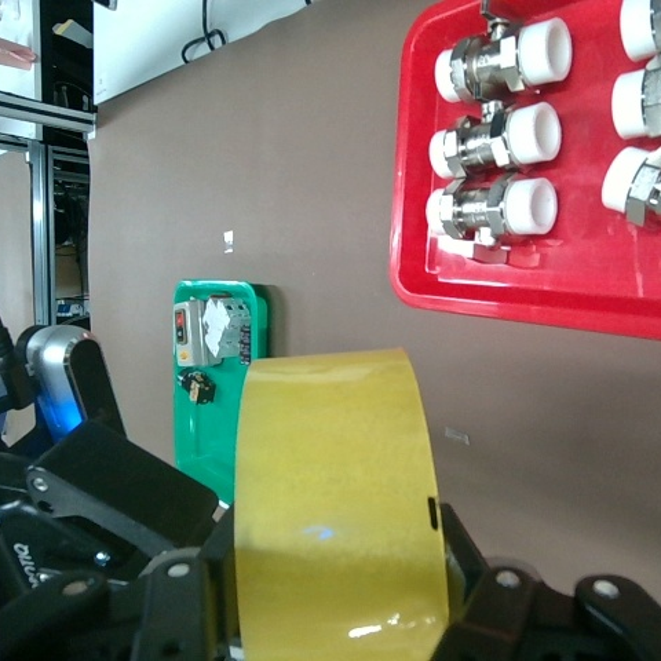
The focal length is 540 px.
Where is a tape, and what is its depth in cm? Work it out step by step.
Position in the image: (340, 554)
Opposite edges: (236, 515), (436, 504)
Size in pixels = sqrt((436 - 236)^2 + (515 - 504)^2) = 200 px
True size: about 4.8 cm
Depth = focal length * true size / size in pixels = 540 * 4.8 / 200 = 13.0 cm
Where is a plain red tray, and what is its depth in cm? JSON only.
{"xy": [603, 274], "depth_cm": 38.7}
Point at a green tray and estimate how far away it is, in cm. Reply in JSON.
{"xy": [205, 430], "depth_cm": 87.6}
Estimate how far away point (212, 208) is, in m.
0.827
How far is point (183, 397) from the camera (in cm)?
89.0
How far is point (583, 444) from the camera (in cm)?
41.0
